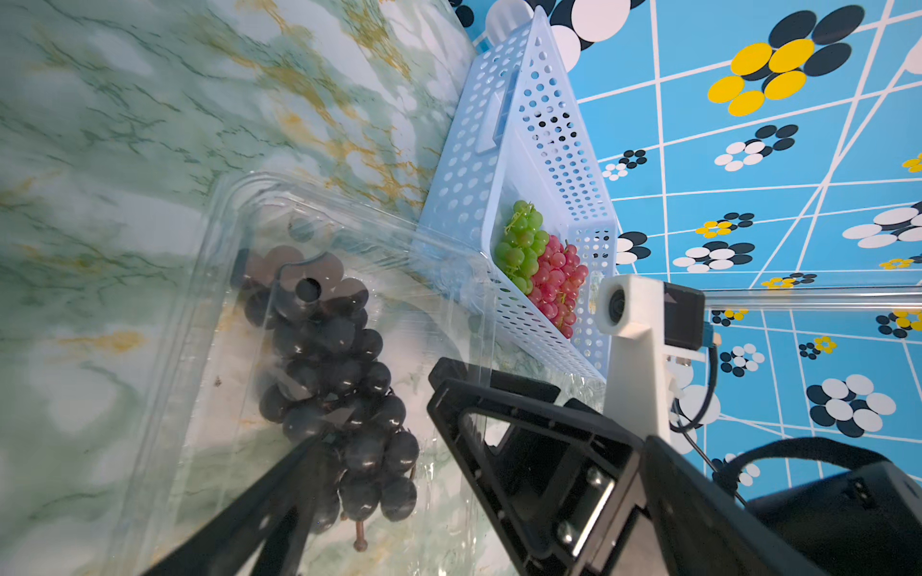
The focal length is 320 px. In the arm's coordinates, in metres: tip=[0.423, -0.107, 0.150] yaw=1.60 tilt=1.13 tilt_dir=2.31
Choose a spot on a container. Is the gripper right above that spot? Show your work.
Container: pixel (212, 445)
Spot straight below the gripper: (264, 403)
Offset right in the picture: about -0.015 m
Offset up in the picture: about -0.017 m
Picture right, in the arm's axes = (cos(yaw), sin(yaw)) = (cos(1.60), sin(1.60)) = (-0.029, 1.000)
Picture up, in the arm's axes = (-sin(yaw), cos(yaw)) = (-1.000, -0.029)
Move = offset right * picture right + offset up * picture up = -0.015 * (-0.029, 1.000) + (-0.017) * (-1.000, -0.029) = (0.017, -0.015) m
Goal = tip + move = (0.423, -0.107) + (0.017, -0.015) = (0.440, -0.122) m
Length of the move = sqrt(0.017^2 + (-0.015)^2) = 0.023 m
Lined up (within 0.02 m)? 0.023 >= 0.02, so no
